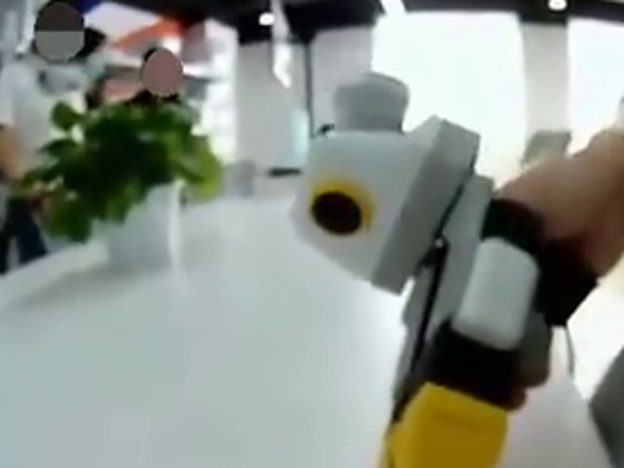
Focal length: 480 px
[request] i need the depth for point <414, 324>
Tell me briefly.
[reply] Estimated at 0.19 m.
[request] What's the depth to point <281, 175>? Answer in a sentence.
[reply] That's 2.14 m.
[request] dist point <600, 105> to point <564, 89>? Answer in a sentence.
[reply] I'd say 0.42 m.
[request] Does point <326, 297> lie farther from the camera than point <249, 62>? True or false?
[reply] False.
[request] Any idea how far point <588, 166> is from point <414, 324>? Tell me briefly.
[reply] About 0.12 m, straight-line.
[request] For point <564, 89> and point <588, 166>, whose distance to the camera is larger? Tell me briefly.
[reply] point <564, 89>
[request] distance camera point <600, 105>
Tell me briefly.
[reply] Close to 4.38 m.
